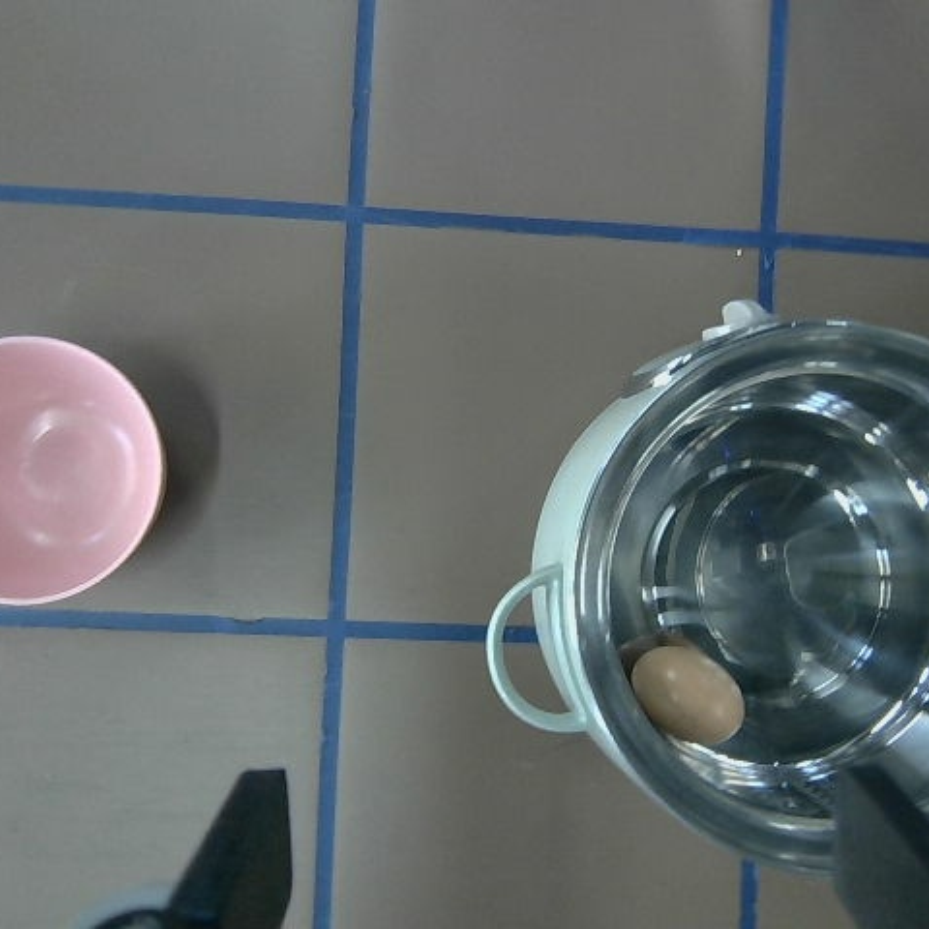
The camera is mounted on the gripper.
What's the distance from the claw tips to the tan egg @ [689, 697]?
roughly 11.6 inches

